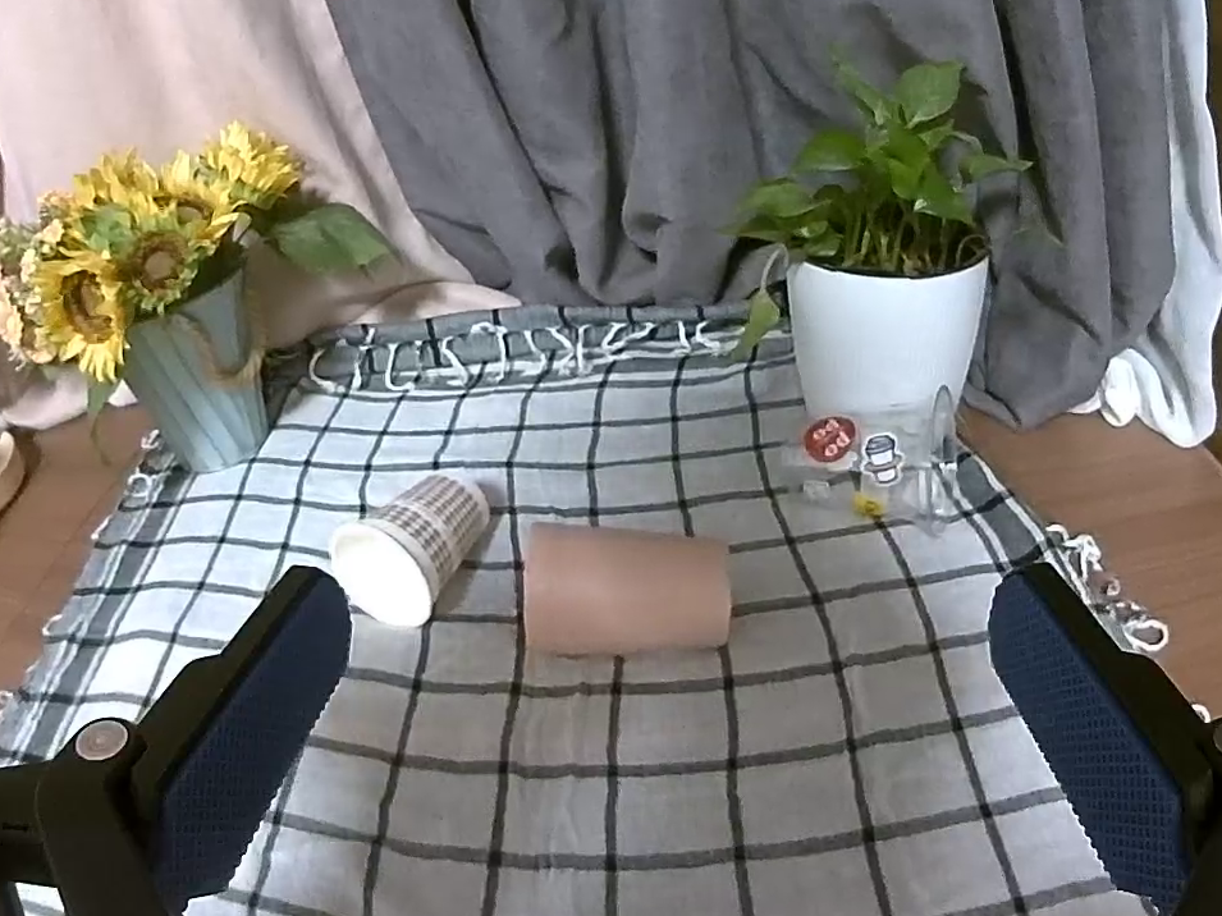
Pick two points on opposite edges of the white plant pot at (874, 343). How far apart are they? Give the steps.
Physical size ≈ 12.3 cm
Edge pixels: (794, 340), (976, 336)
Size in the image = √((976 − 794)² + (340 − 336)²) = 182 px
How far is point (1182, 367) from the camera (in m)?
0.526
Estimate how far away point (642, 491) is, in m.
0.540
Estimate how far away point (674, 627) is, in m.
0.385
